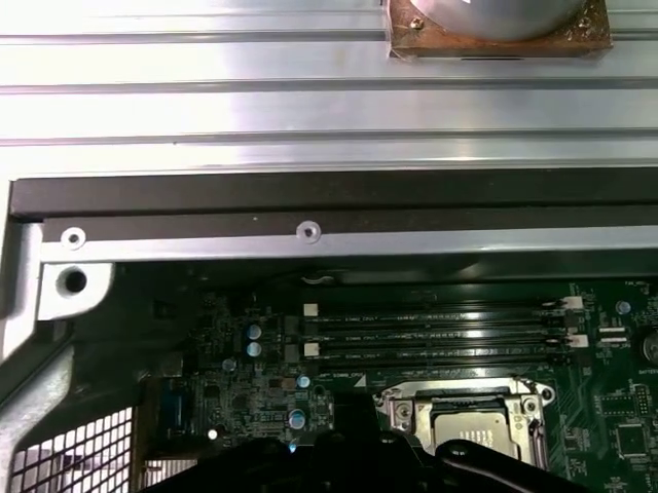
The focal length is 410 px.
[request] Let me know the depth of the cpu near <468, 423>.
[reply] Estimated at 8.4 in.
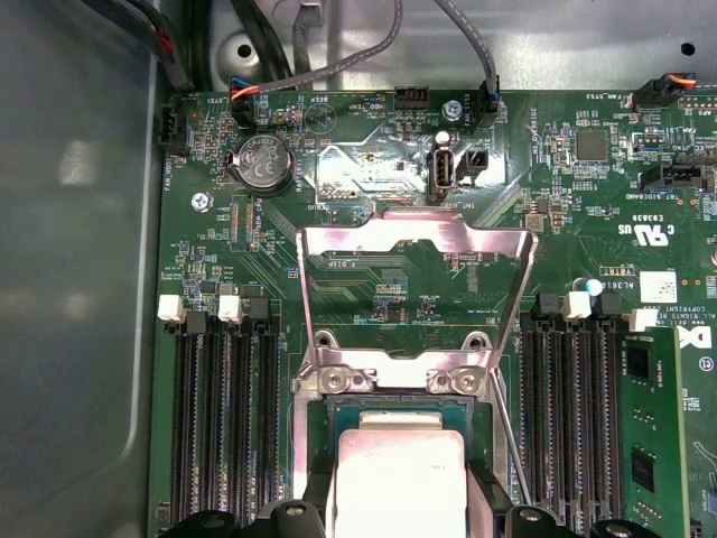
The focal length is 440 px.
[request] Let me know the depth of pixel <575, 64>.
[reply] Estimated at 7.2 in.
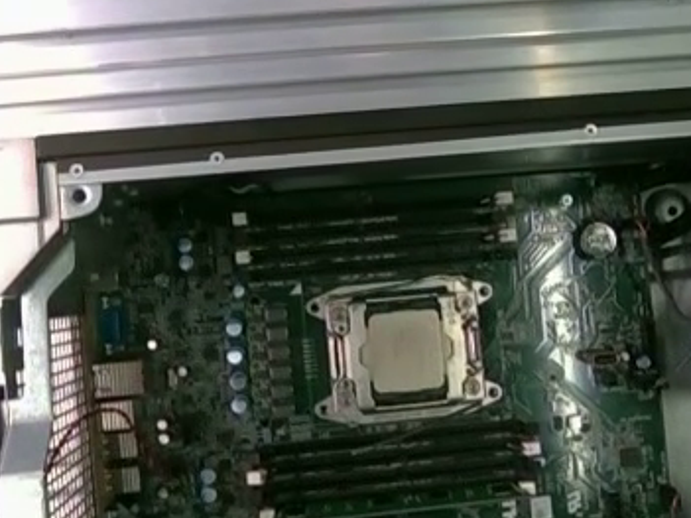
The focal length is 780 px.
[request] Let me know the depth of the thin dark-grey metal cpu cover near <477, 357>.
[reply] Estimated at 16.6 in.
